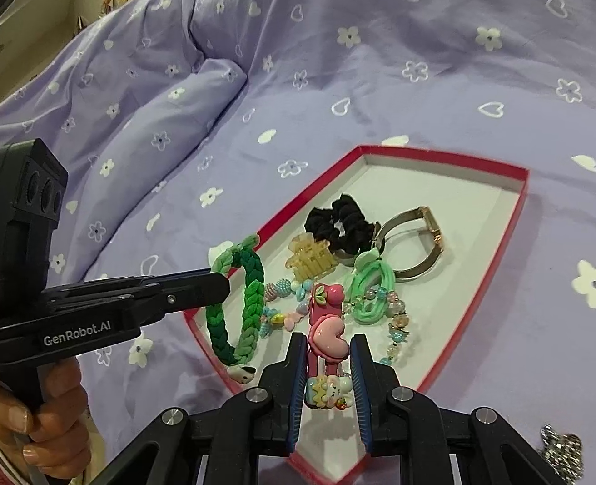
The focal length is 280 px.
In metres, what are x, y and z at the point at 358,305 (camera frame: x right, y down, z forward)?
(0.042, 0.044, 0.189)

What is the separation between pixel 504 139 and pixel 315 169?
0.239 metres

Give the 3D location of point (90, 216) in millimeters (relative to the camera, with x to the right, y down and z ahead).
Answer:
(-460, -68, 491)

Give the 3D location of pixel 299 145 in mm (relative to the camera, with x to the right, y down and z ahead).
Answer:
(0, -149, 413)

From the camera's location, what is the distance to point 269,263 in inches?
11.18

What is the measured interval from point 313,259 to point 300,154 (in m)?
0.218

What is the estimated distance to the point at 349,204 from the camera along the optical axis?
26.8 cm

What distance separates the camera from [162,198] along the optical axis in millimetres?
523

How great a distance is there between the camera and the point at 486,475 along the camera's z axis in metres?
0.037

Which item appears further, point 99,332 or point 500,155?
point 500,155

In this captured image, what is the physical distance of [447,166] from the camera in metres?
0.255

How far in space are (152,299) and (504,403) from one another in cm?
19.8

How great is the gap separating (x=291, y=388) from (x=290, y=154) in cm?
37.2

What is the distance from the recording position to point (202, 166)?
0.537 metres

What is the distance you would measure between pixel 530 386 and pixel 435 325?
0.078m

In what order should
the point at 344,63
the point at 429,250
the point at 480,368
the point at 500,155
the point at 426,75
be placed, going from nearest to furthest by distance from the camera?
1. the point at 480,368
2. the point at 429,250
3. the point at 500,155
4. the point at 426,75
5. the point at 344,63

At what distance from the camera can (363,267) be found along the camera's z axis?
0.203m

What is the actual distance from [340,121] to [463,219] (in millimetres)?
271

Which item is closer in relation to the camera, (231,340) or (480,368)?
(480,368)

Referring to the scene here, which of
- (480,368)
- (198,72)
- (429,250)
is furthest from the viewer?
(198,72)

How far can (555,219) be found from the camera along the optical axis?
0.163 m

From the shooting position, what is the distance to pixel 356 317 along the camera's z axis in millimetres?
188
